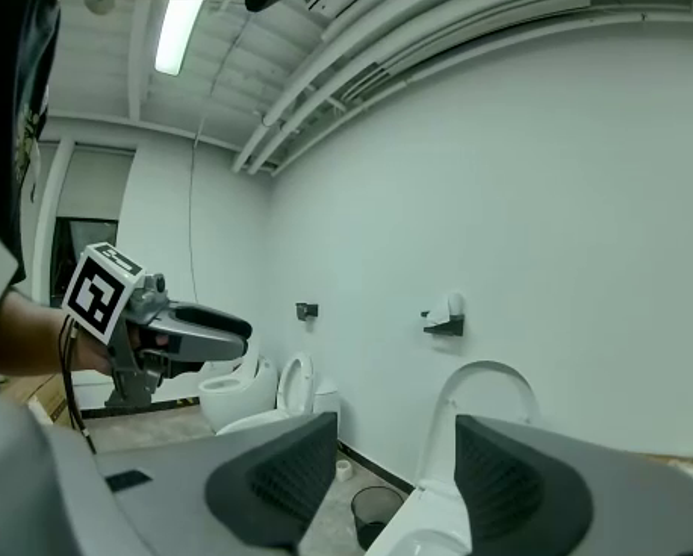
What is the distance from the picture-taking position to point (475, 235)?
0.89 m

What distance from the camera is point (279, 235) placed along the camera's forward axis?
8.105 feet

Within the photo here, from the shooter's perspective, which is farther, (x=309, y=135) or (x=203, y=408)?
(x=309, y=135)

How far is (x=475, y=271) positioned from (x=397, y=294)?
446 mm

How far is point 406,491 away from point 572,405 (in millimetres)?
1092

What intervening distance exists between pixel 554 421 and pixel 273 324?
8.143 ft

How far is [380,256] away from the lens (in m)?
1.32

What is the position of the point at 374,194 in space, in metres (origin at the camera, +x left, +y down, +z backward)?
(-0.166, -0.527, -1.404)

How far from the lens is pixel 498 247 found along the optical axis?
80.8 centimetres

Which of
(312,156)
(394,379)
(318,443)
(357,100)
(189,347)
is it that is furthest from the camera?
(312,156)

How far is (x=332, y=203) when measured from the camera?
5.736 ft

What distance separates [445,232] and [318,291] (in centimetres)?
109.8

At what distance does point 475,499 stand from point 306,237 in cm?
203.9

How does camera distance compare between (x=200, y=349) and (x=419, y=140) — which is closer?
(x=200, y=349)

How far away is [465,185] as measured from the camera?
0.94 metres

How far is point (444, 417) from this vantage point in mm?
687

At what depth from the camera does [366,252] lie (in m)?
1.41

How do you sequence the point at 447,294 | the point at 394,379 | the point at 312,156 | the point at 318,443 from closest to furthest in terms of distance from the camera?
the point at 318,443, the point at 447,294, the point at 394,379, the point at 312,156

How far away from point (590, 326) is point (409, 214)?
0.98 meters

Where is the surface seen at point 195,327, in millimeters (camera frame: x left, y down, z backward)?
(153, 46, -212)

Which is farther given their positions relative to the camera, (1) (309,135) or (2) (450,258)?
(1) (309,135)

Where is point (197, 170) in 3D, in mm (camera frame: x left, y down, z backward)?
(1681, -1208, -2315)

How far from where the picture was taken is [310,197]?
2011 mm
